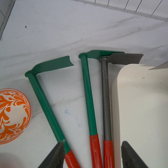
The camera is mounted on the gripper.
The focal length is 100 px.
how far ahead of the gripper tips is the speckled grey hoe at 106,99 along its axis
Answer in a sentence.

In the pointing direction, the distance still to close between the jaws and the speckled grey hoe at 106,99 is 19.1 centimetres.

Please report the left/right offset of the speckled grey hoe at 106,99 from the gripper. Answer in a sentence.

With respect to the gripper tips, the lateral displacement of the speckled grey hoe at 106,99 is 5.5 centimetres right.

